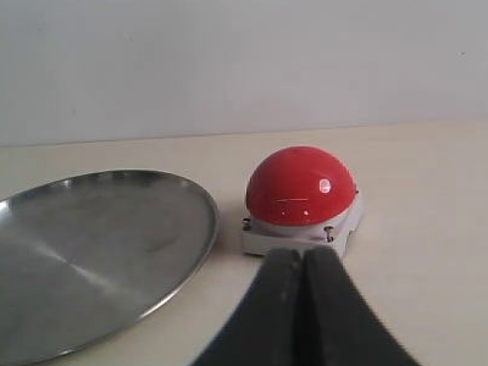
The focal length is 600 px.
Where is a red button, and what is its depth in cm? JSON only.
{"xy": [301, 186], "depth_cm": 46.5}
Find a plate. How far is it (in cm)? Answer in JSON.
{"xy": [60, 265], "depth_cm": 50.7}
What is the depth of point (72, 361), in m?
0.405
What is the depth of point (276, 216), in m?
0.465
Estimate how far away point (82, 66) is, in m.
0.710
